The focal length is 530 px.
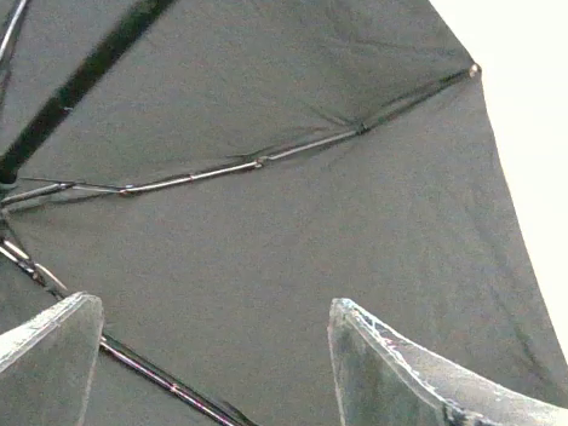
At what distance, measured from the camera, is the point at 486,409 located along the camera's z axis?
0.074m

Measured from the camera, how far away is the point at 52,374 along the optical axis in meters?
0.105

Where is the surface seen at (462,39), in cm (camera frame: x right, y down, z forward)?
(18.5, -18.2, 58.4)

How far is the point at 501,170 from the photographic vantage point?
50.2 centimetres

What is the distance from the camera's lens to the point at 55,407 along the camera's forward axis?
0.353 feet

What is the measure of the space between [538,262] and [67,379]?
424 mm

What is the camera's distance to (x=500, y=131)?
51.4cm

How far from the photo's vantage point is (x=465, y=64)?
0.580 meters

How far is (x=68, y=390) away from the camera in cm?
11.6

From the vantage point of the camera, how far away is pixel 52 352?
0.106 meters

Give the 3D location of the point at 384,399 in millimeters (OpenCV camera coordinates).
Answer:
(18, 34, 96)

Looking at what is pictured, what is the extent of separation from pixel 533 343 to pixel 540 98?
210 mm

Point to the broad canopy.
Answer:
(265, 194)
